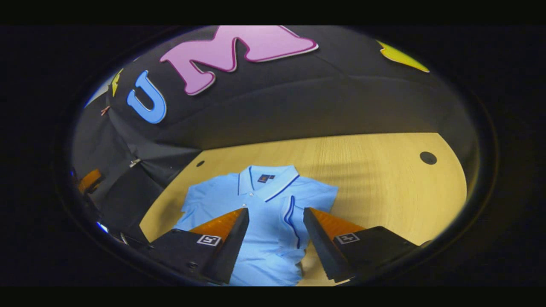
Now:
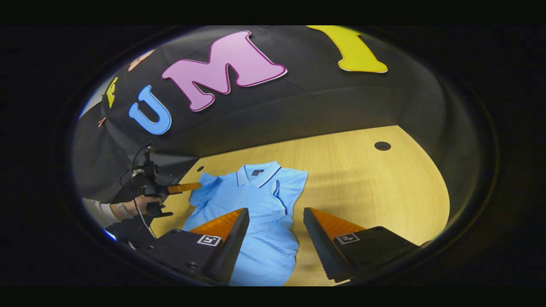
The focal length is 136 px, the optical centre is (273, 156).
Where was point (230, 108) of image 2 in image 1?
[236, 89]
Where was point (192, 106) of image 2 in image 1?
[187, 89]
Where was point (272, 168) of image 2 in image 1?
[287, 174]
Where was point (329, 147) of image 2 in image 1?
[363, 152]
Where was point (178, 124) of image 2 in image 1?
[174, 111]
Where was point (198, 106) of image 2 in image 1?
[195, 88]
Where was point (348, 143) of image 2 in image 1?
[385, 149]
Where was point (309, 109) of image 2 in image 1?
[343, 99]
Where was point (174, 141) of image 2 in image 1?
[171, 130]
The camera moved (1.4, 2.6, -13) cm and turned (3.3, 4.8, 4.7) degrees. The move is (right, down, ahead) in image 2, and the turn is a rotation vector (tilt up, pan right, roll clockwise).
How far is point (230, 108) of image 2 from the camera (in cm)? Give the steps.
In image 1: (236, 89)
Lens distortion: too large to triangulate
Depth by eye ≈ 45.7 cm
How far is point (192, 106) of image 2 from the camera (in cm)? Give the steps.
In image 1: (187, 89)
Lens distortion: too large to triangulate
Depth by eye ≈ 42.9 cm
